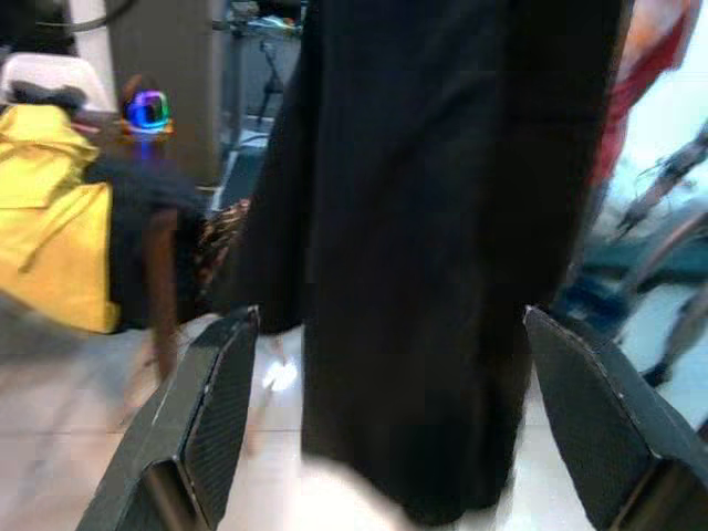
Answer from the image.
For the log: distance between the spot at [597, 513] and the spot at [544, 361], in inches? 1.3 in.
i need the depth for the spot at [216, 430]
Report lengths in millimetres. 80 mm.
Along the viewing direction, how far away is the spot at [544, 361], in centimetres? 10.1 cm.
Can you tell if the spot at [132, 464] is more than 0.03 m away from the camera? Yes.
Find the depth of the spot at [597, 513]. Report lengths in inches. 2.9 in.
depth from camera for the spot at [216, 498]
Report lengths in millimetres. 79 mm.
